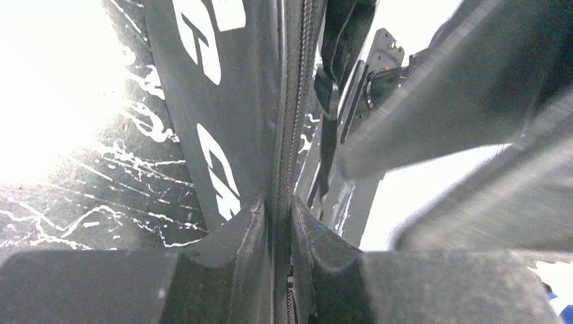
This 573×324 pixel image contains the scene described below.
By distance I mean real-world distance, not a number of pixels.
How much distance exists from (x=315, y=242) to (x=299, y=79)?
5.2 centimetres

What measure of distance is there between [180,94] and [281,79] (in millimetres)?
174

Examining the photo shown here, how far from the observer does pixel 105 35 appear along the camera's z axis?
9.72 inches

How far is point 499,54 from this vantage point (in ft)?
0.283

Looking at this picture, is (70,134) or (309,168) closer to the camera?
(70,134)

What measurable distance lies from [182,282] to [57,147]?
0.262 meters

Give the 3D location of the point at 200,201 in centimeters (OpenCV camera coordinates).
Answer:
(-8.2, 3.7, 29.9)

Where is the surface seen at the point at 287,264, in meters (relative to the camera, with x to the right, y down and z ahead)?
(0.003, 0.039, 0.115)

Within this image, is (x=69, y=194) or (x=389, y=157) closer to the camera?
(x=389, y=157)

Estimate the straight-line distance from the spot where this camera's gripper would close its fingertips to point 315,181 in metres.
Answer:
0.255

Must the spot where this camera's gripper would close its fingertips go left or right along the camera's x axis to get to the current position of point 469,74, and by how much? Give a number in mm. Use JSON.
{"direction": "right", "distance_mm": 59}

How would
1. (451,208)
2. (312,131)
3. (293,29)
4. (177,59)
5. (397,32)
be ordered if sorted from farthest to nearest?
(397,32) > (312,131) > (177,59) > (293,29) > (451,208)

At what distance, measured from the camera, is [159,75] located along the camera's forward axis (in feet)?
0.890

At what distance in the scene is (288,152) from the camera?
107mm

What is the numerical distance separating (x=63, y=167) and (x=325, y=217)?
1.009ft

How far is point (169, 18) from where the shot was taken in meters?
0.220

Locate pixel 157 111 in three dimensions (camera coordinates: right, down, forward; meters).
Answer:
(-0.116, -0.051, 0.275)

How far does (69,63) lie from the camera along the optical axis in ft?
0.768

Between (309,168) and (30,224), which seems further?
(309,168)

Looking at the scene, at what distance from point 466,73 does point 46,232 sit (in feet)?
0.973

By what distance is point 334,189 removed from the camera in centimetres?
42.1

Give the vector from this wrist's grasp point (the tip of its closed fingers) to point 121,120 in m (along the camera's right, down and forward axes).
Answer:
(-0.140, -0.057, 0.109)

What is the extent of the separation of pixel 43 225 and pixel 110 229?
48 millimetres

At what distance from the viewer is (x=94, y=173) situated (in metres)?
0.250

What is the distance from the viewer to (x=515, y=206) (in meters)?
0.065

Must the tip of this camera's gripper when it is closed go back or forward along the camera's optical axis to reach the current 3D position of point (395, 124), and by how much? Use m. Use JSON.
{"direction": "back", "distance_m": 0.057}

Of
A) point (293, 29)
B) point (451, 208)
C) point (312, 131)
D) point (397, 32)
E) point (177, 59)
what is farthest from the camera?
point (397, 32)
